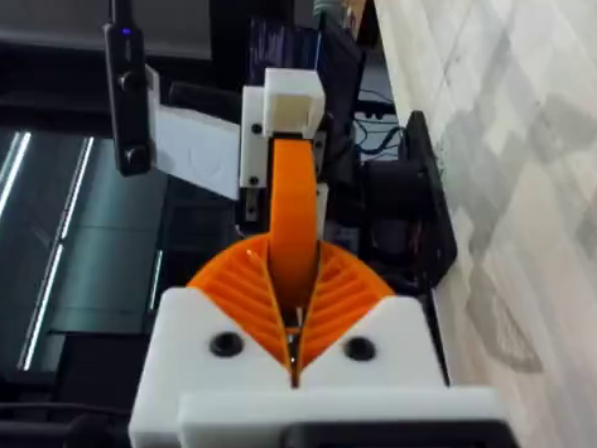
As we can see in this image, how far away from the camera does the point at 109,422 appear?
34.7 cm

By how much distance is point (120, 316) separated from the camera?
109.13 inches

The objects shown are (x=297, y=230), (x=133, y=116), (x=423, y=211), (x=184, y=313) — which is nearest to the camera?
(x=184, y=313)

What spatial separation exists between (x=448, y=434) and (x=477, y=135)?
0.338 meters

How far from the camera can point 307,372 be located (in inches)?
5.08

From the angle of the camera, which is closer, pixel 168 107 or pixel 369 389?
pixel 369 389

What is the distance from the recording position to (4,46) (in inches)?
122.12

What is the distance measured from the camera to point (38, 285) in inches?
105.38

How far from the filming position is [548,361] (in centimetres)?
28.5

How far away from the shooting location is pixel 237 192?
1.183 feet

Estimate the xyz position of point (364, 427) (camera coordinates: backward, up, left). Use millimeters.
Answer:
(-103, -45, -14)

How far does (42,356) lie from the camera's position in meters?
2.501

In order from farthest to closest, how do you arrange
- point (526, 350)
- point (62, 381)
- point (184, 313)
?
point (62, 381) > point (526, 350) > point (184, 313)

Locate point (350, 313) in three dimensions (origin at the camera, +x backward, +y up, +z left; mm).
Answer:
(-160, -31, -18)

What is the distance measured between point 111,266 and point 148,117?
2.766m

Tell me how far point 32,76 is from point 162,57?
2.916 feet

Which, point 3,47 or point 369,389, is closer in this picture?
point 369,389

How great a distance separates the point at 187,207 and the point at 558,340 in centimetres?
310.3

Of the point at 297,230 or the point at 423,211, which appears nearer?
the point at 297,230

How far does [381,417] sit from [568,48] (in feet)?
0.899

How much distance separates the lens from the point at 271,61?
1194mm

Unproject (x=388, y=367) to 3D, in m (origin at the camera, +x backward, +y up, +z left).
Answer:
(-0.129, -0.040, -0.025)

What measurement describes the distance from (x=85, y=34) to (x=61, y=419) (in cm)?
330.1
